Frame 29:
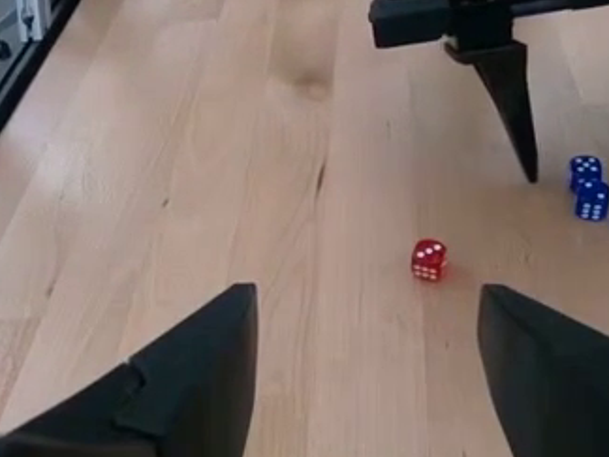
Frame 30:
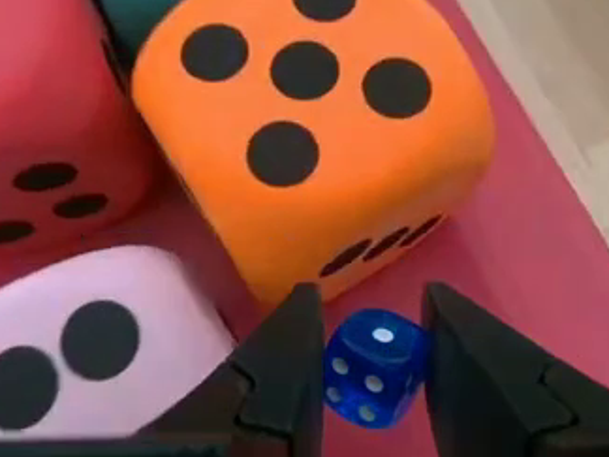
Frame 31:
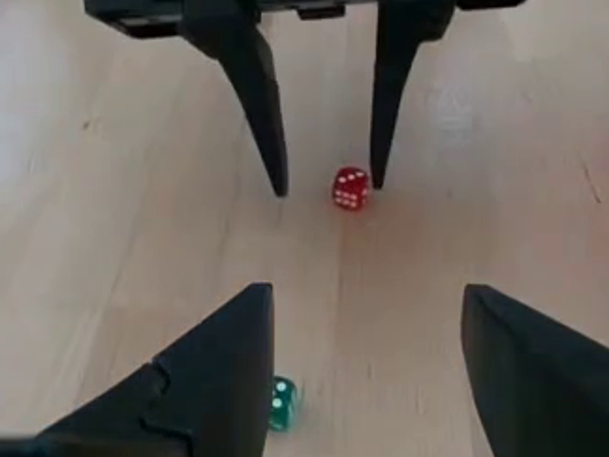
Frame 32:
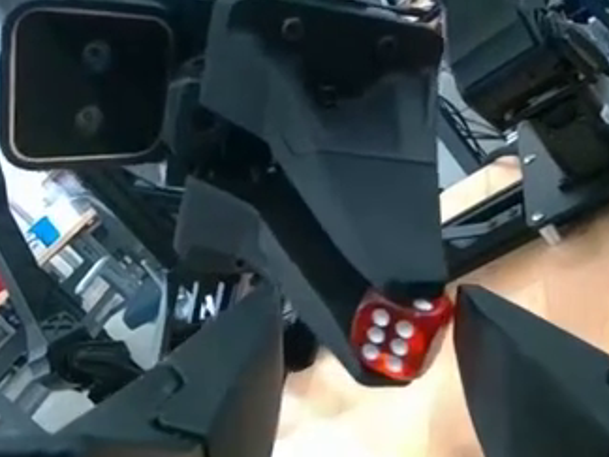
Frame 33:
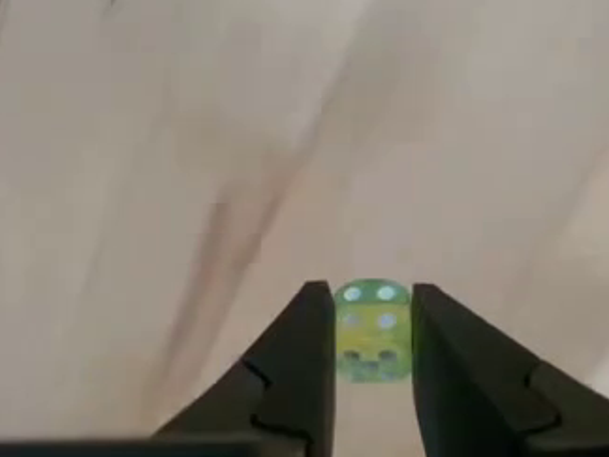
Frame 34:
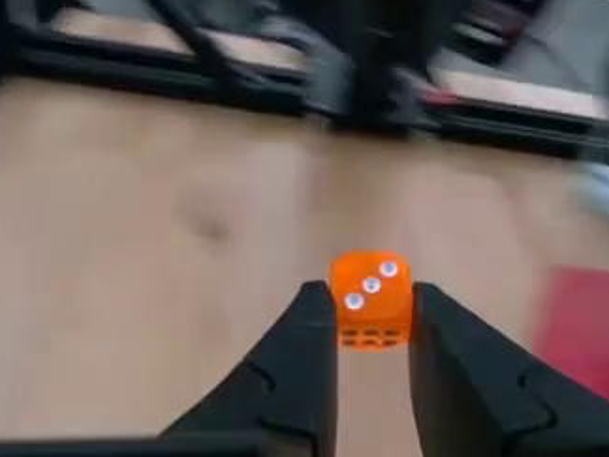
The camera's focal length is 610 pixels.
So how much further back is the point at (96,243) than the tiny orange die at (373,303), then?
31.4 centimetres.

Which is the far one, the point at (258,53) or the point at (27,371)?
The point at (258,53).

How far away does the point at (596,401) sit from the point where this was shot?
6.5 centimetres.

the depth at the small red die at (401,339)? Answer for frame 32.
11.2 centimetres.

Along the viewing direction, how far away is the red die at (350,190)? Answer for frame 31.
27.2 centimetres.

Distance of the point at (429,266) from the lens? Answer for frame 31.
25.2 centimetres.

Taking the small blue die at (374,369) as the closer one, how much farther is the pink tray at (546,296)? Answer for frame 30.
11.2 centimetres.

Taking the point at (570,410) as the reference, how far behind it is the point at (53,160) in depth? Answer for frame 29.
31.7 centimetres.

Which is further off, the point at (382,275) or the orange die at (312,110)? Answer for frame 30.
The point at (382,275).

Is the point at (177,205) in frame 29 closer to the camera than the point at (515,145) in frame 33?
No.

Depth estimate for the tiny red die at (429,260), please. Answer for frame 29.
27.4 centimetres.

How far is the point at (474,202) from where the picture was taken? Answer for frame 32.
59.1 centimetres.

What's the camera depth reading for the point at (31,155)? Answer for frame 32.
16.9 centimetres.

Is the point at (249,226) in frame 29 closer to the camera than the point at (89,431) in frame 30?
No.

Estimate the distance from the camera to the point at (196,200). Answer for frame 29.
34.3 centimetres.

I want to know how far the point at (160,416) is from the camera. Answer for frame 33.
22.0 centimetres.

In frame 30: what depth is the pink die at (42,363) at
13.5 centimetres.

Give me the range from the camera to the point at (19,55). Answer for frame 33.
17.1 centimetres.

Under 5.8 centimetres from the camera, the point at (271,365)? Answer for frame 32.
No.

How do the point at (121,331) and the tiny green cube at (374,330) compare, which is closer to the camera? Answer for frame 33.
The tiny green cube at (374,330).

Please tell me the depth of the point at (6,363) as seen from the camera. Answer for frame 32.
339.9 centimetres.

